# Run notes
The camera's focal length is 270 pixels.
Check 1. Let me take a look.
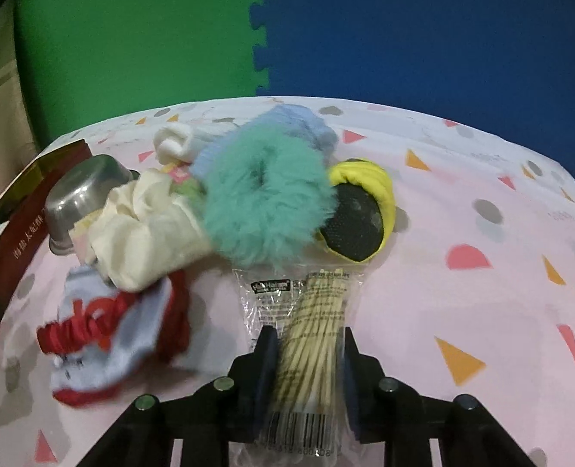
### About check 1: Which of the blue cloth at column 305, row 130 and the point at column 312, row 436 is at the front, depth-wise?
point at column 312, row 436

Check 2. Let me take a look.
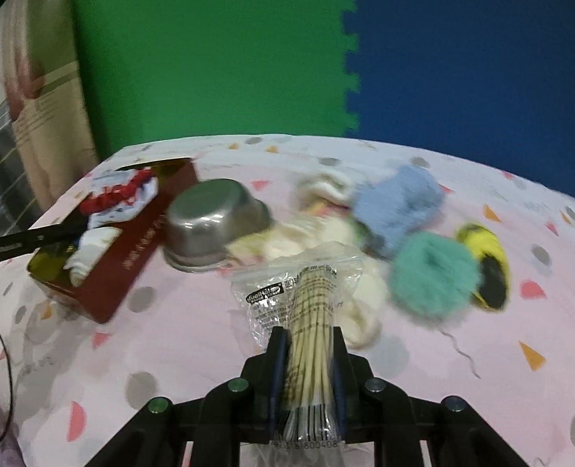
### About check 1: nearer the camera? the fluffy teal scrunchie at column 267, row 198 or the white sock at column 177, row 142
fluffy teal scrunchie

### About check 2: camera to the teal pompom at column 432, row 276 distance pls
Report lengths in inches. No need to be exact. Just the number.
7

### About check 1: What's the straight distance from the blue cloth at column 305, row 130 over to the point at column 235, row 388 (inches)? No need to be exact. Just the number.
7

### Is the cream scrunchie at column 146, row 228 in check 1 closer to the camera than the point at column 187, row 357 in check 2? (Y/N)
Y

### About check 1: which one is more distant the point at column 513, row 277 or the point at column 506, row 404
point at column 513, row 277

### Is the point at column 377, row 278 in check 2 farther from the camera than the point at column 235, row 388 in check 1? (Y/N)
Y

